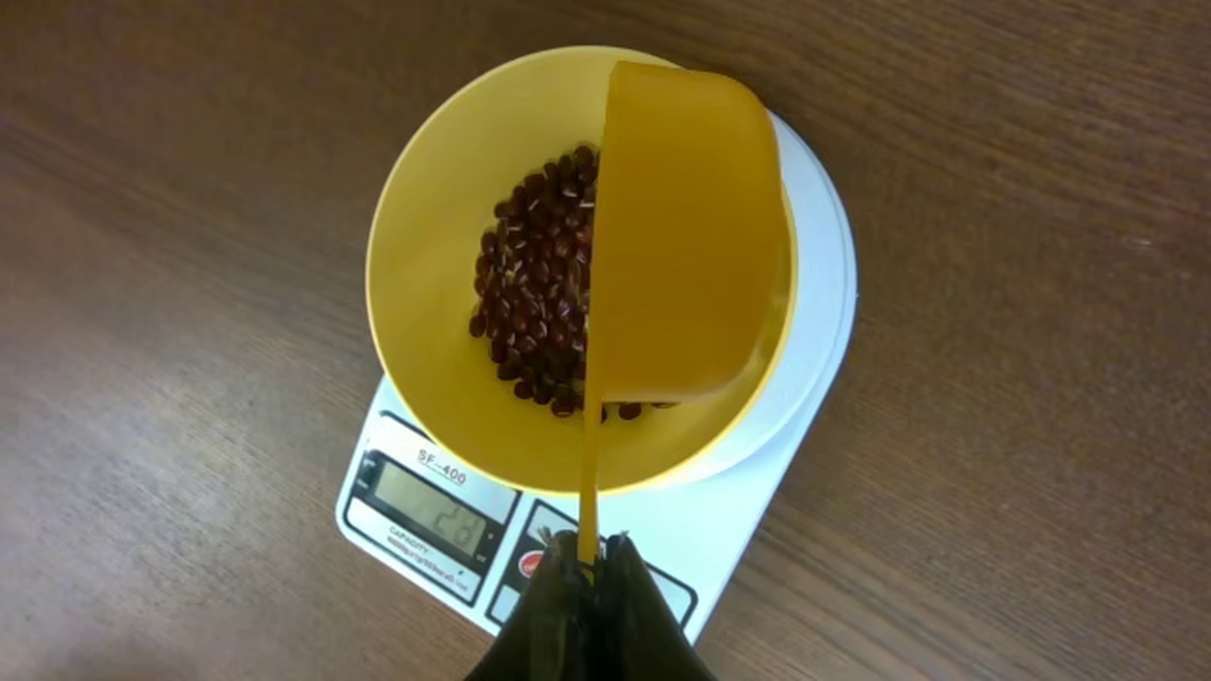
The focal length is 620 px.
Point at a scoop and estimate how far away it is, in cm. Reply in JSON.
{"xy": [691, 216], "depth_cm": 9.4}
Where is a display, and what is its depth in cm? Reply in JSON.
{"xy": [436, 511], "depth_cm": 24.2}
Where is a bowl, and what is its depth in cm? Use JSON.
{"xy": [526, 112], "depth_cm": 18.3}
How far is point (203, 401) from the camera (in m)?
0.296
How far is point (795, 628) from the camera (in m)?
0.225
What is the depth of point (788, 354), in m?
0.191
